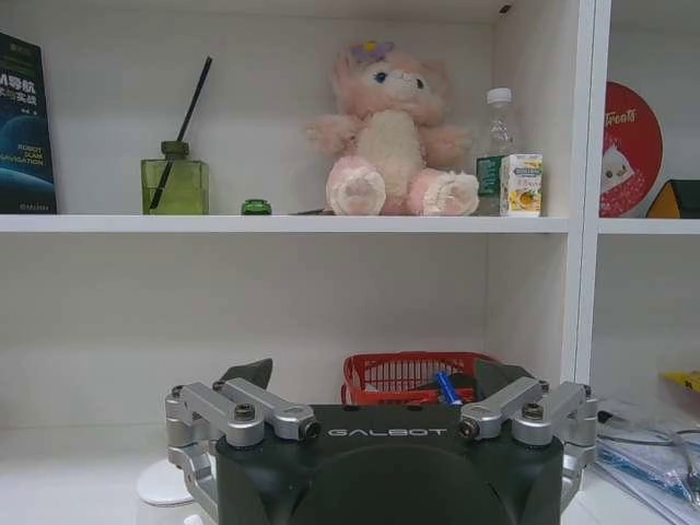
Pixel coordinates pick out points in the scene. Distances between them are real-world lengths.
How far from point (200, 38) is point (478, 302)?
24.80 inches

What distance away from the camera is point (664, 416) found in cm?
75.8

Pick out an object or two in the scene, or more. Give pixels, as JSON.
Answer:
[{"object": "red mesh basket", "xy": [408, 375]}]

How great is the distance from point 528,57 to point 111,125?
636 mm

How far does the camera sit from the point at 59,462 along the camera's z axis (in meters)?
0.610

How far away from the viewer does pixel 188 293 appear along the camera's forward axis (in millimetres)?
712

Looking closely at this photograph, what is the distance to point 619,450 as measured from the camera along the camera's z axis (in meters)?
0.571

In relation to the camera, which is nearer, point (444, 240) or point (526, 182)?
point (526, 182)

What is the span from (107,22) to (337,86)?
370mm

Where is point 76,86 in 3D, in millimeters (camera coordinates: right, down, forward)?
(-428, -284, 663)

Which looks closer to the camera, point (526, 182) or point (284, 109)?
point (526, 182)

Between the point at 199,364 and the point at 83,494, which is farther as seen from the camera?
the point at 199,364

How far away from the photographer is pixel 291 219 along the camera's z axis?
0.476 metres

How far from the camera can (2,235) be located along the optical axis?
1.746ft

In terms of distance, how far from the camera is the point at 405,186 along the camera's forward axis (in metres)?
0.588

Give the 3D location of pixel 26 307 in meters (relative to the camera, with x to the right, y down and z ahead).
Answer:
(-0.527, 0.063, 0.693)

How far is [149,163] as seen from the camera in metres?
0.648

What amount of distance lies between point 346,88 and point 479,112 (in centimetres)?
23.7
